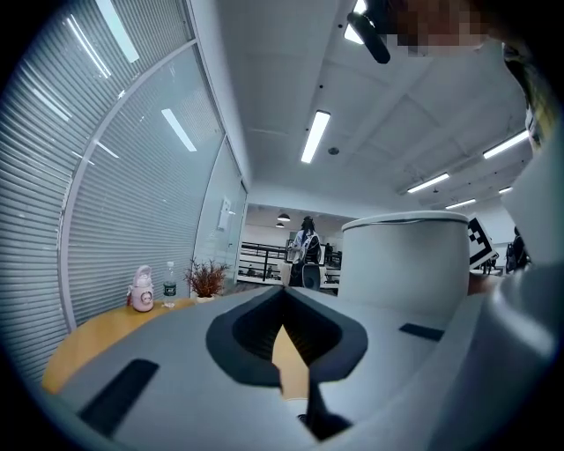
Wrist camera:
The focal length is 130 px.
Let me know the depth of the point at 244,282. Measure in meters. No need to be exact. It's roughly 3.29 m from the lens.
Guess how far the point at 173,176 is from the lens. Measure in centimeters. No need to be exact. Roughly 75 cm from the viewpoint.
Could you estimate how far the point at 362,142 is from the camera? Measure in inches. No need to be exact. That's 103 in.
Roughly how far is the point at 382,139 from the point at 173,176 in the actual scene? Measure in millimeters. roughly 3845 mm
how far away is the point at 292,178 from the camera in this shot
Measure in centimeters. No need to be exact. Its depth is about 372 cm.
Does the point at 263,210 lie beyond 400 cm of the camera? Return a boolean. true
